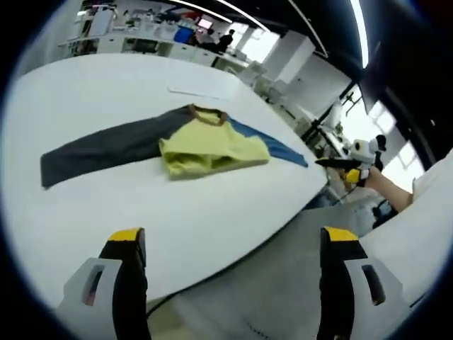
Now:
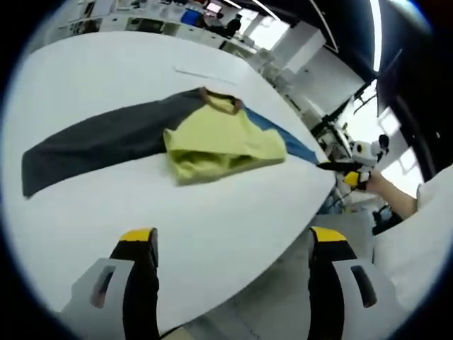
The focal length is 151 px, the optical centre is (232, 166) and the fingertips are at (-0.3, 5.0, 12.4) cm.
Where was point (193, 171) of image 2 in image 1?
[181, 168]
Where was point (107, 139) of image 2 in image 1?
[113, 147]
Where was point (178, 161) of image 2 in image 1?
[170, 162]
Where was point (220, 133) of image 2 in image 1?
[206, 141]
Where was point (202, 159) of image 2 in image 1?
[189, 160]
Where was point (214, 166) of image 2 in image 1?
[198, 165]
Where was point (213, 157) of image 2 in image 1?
[198, 158]
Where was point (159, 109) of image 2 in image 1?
[155, 124]
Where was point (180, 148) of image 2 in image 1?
[171, 151]
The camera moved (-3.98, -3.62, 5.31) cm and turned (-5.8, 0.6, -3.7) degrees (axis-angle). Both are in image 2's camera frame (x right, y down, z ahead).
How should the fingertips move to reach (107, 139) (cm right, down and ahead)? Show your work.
Same point in image 1: (113, 147)
Lens distortion: too large to triangulate
Estimated depth ≈ 17.2 cm
Right of the camera ≈ -19.4 cm
Down from the camera ≈ -4.2 cm
From the fingertips = (right, down, depth) − fingertips = (-19.4, -4.2, 17.2) − (-0.3, 5.0, 12.4) = (-19.1, -9.2, 4.8) cm
If I closed now, would that point be between the fingertips? no
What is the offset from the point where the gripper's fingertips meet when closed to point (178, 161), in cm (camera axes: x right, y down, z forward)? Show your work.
Same point in image 1: (170, 162)
Lens distortion: small
With the camera's turn undone = (170, 162) rotated by (5.8, -0.6, 3.7) degrees = (168, 142)
Disparity in y = 142 − 161 = -19 px
Pixels from centre = 142 − 166 = -24 px
Depth = (focal length × move down − pixels from centre × move ahead) / disparity = (151 × (-3.62) − (-24) × 5.31) / (-19) = (-546.62 − (-127.44)) / (-19) = -419.18 / (-19) = 22.1 cm
Right of the camera ≈ -8.4 cm
Down from the camera ≈ -0.7 cm
From the fingertips = (right, down, depth) − fingertips = (-8.4, -0.7, 22.1) − (-0.3, 5.0, 12.4) = (-8.1, -5.7, 9.7) cm
If I closed now, would that point be between the fingertips? no
